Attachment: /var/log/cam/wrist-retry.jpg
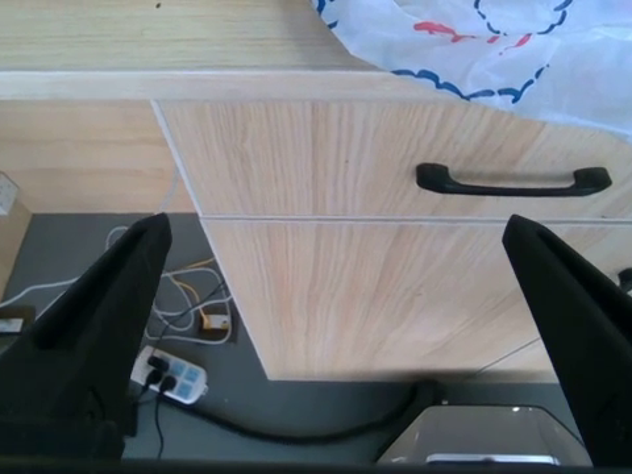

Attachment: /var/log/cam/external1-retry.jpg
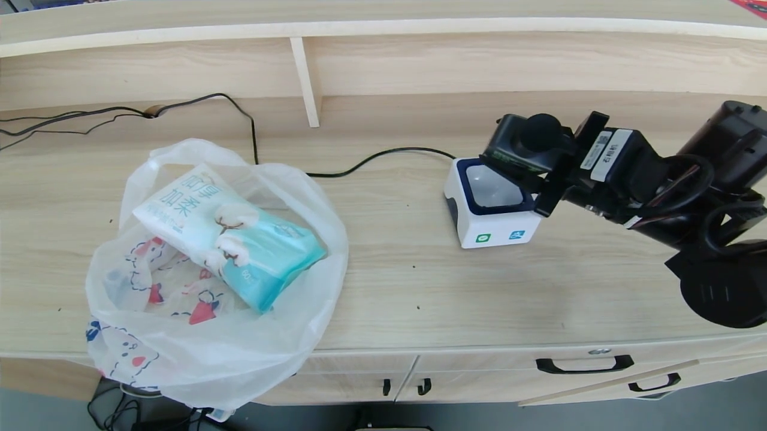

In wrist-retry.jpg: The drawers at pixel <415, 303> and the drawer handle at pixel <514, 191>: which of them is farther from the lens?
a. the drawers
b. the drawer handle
a.
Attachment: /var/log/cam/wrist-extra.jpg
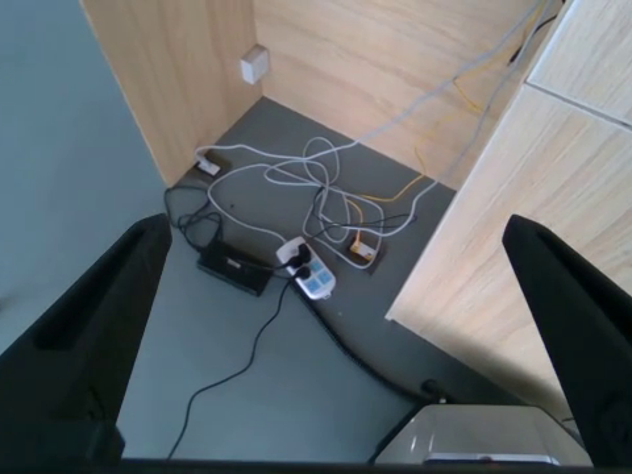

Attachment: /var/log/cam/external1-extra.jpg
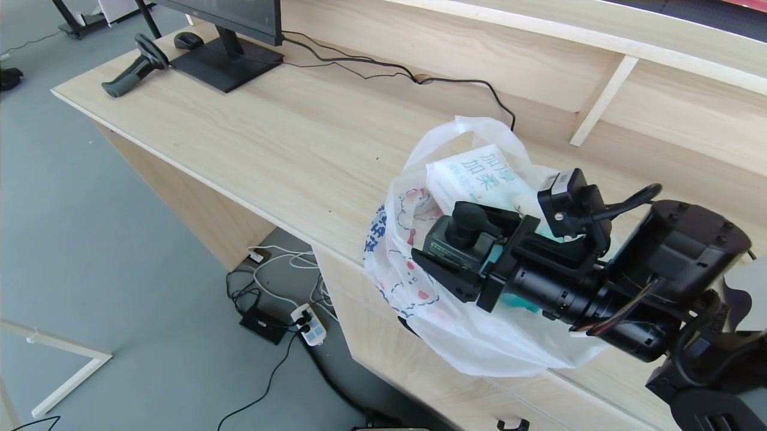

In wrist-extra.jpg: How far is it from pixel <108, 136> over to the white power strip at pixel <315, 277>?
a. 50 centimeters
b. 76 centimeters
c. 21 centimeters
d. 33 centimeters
b.
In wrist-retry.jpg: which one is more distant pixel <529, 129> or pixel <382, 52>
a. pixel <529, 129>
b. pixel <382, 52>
a.
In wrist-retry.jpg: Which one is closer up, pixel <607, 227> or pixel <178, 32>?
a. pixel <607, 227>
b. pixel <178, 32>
b.
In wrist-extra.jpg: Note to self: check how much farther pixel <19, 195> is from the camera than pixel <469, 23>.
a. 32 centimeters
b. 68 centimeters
a.
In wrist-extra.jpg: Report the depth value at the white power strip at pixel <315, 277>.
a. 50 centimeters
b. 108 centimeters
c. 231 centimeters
b.
